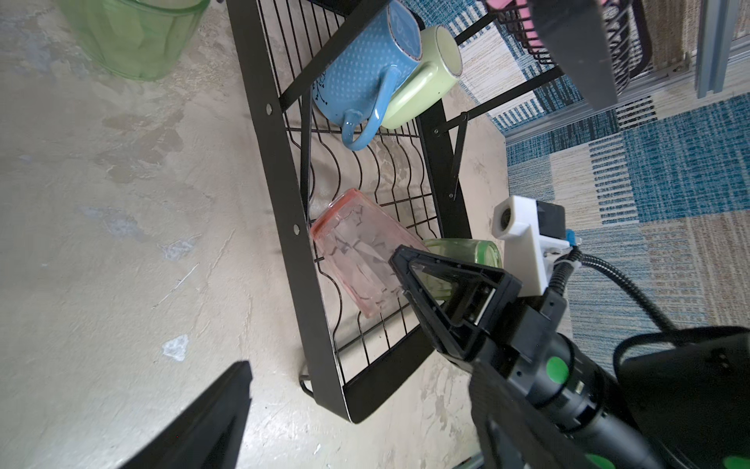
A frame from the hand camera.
Q: What does the arm have to do, in the gripper's frame, to bring its fingertips to the blue mug at (366, 69)?
Options: right by 4 millimetres / up by 101 millimetres / forward by 217 millimetres | right by 4 millimetres / down by 101 millimetres / forward by 217 millimetres
A: right by 4 millimetres / up by 101 millimetres / forward by 217 millimetres
Q: how far from the dish rack at (282, 170) are the gripper tips right now
Options: 175 millimetres | 343 millimetres
A: 175 millimetres
